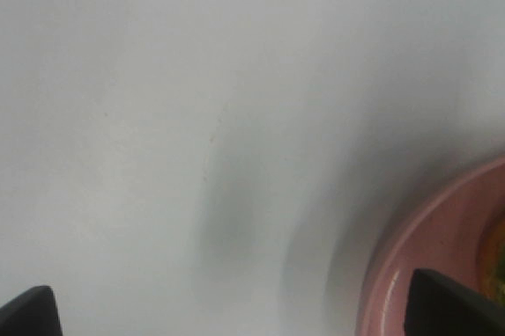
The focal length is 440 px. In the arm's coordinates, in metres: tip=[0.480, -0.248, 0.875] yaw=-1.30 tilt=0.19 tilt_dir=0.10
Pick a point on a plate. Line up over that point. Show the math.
Plate: pixel (435, 221)
Where the gripper would land: (211, 212)
Gap right in the image ≈ 0.118 m
Gap up in the image ≈ -0.002 m
Image right, in the arm's axes = (cos(yaw), sin(yaw)) = (cos(-1.30), sin(-1.30)) = (0.267, -0.964)
Image up, in the arm's axes = (-sin(yaw), cos(yaw)) = (0.964, 0.267)
Move = gap right × image right + gap up × image up = 0.118 × (0.267, -0.964) + (-0.002) × (0.964, 0.267) = (0.030, -0.114) m
New position = tip + move = (0.480, -0.248) + (0.030, -0.114) = (0.510, -0.362) m
Distance to move = √(0.030² + (-0.114)²) = 0.118 m
Lined up before the move (within 0.02 m)? 0.118 ≥ 0.02, so no
